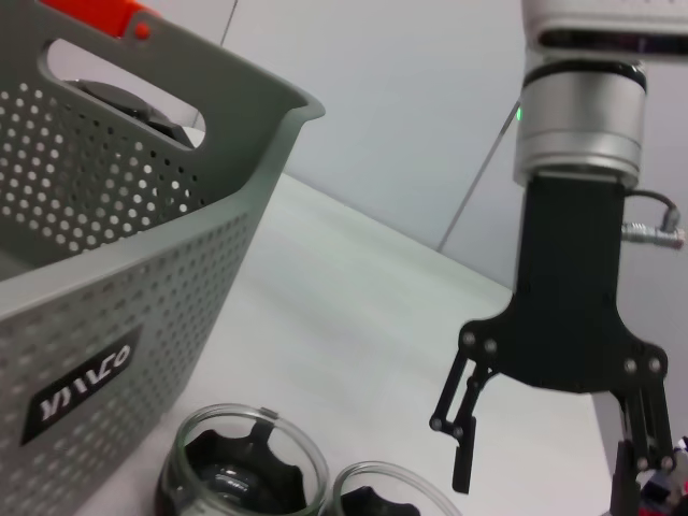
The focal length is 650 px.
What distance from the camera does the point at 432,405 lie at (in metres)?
0.503

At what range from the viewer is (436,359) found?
57.5cm

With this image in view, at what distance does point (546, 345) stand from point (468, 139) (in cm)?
52.9

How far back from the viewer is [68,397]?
215 mm

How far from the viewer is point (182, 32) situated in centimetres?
36.5

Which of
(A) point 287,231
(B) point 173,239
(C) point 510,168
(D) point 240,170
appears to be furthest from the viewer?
(C) point 510,168

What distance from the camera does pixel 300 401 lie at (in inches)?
17.14

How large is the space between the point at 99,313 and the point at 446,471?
30.1 centimetres

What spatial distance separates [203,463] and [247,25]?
63.7 centimetres

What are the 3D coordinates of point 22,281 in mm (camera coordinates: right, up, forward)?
(-75, -5, 158)

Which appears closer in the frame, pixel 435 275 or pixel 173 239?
pixel 173 239

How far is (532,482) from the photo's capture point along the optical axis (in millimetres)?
469

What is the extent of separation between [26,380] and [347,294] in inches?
17.44

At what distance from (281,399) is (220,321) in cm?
8.4

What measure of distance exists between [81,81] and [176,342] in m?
0.239

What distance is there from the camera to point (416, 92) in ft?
2.581

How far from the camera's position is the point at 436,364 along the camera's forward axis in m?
0.567

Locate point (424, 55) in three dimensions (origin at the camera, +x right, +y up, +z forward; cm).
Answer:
(10.1, 24.2, 77.1)

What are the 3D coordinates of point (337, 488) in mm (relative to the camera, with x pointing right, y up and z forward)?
(0, -123, 358)

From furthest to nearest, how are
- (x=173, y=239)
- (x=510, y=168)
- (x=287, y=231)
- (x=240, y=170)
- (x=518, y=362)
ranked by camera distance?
(x=510, y=168) > (x=287, y=231) > (x=240, y=170) > (x=518, y=362) > (x=173, y=239)

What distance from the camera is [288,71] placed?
0.827 meters

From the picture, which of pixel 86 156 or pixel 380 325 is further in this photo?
pixel 380 325

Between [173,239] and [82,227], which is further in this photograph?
[82,227]
